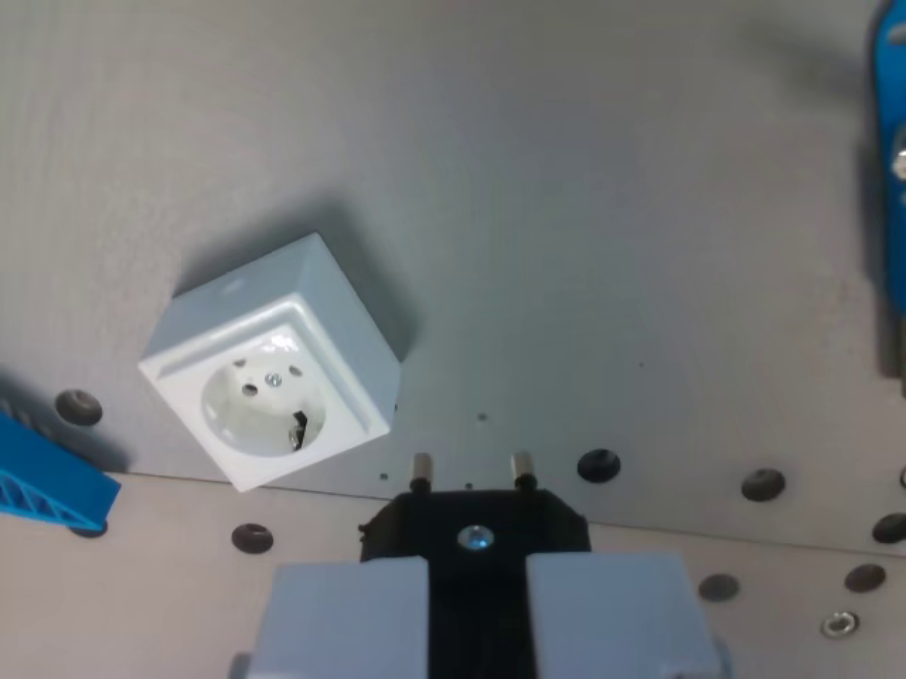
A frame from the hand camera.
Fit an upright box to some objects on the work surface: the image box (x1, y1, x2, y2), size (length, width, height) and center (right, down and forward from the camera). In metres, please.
- white power socket: [139, 233, 401, 491]; [0.060, 0.060, 0.052]; [-0.060, 0.006, 0.301] m

